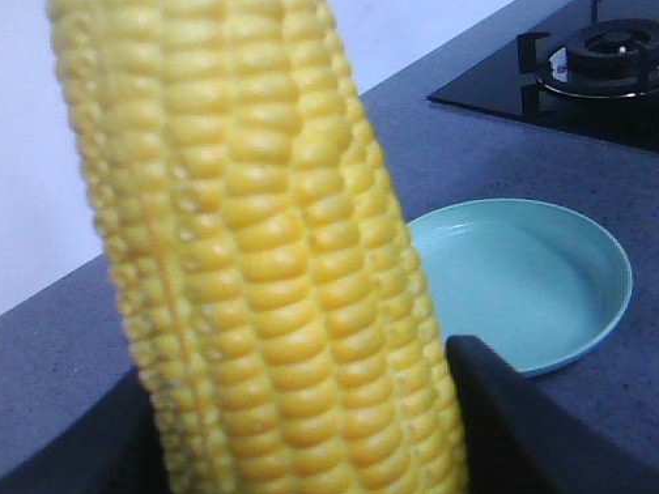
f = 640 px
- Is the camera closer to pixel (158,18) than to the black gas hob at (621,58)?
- Yes
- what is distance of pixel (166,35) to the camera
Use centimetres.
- 7.8 cm
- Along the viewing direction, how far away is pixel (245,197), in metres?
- 0.081 m
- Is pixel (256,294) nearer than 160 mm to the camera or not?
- Yes
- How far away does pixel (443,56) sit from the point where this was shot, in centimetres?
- 91.6 cm
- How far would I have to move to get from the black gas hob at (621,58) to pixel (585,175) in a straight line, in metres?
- 0.183 m
